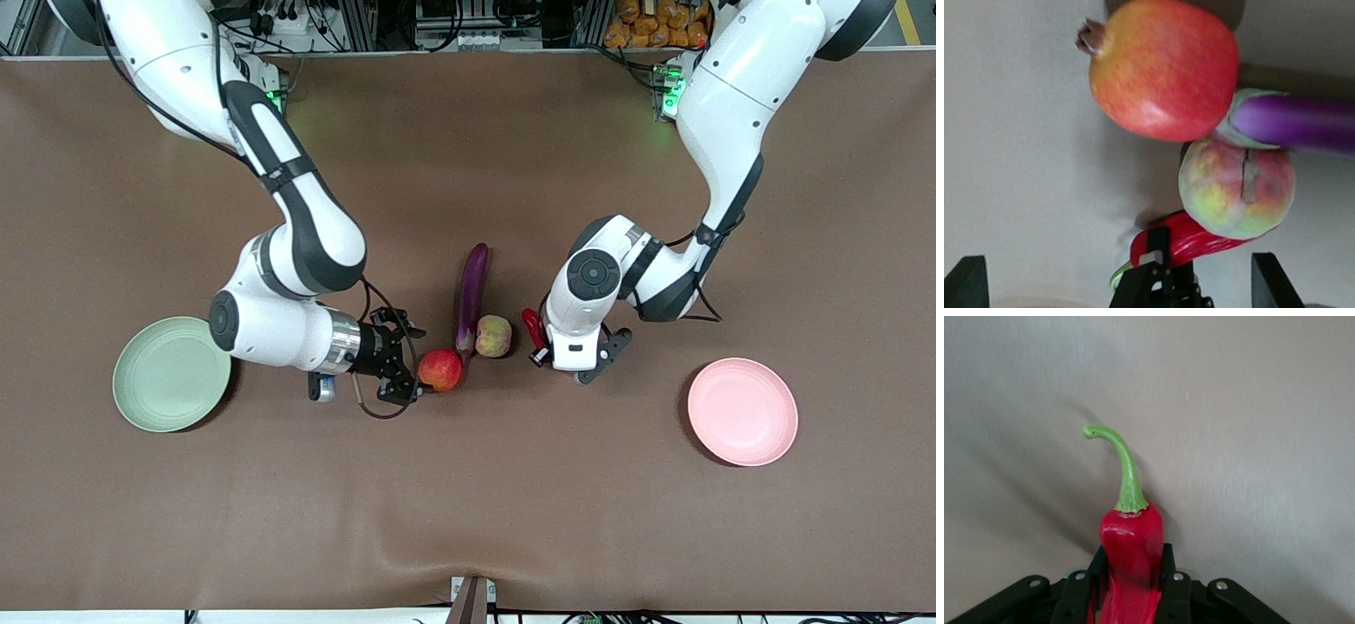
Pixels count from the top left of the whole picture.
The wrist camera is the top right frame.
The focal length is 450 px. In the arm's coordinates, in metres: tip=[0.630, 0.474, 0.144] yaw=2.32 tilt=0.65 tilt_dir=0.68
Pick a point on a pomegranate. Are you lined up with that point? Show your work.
Pomegranate: pixel (1163, 66)
Spot straight below the gripper: (1132, 129)
Offset right in the picture ≈ 0.014 m
Offset up in the picture ≈ 0.031 m
Picture right, in the arm's axes = (cos(yaw), sin(yaw)) = (cos(2.32), sin(2.32)) = (-0.681, 0.732)
Picture up, in the arm's axes = (-sin(yaw), cos(yaw)) = (-0.732, -0.681)
Move = offset right * picture right + offset up * picture up = 0.014 * (-0.681, 0.732) + 0.031 * (-0.732, -0.681) = (-0.032, -0.011) m
Target = tip + move = (0.630, 0.474) + (-0.032, -0.011) = (0.598, 0.463) m
Length of the move = sqrt((-0.032)^2 + (-0.011)^2) = 0.034 m
Lined up (within 0.02 m)? 0.034 >= 0.02, so no
